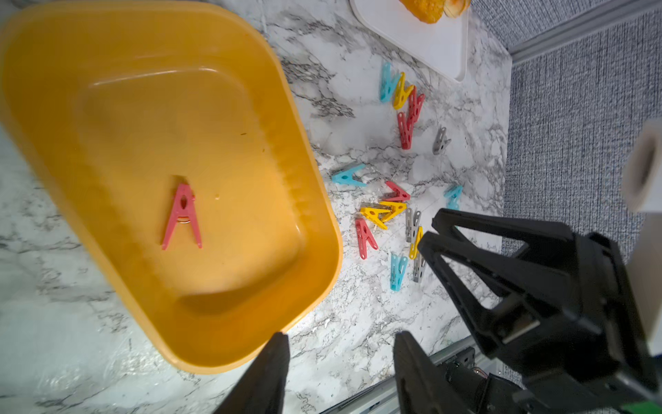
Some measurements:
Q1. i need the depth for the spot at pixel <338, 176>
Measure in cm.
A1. It's about 29.8cm away.

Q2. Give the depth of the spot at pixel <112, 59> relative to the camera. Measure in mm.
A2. Roughly 168mm from the viewpoint.

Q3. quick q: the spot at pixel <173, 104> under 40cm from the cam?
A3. yes

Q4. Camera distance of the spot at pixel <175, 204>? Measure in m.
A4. The spot at pixel <175, 204> sits about 0.197m away.

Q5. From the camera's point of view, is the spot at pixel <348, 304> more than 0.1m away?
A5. yes

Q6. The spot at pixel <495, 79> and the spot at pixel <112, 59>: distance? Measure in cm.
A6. That's roughly 73.7cm.

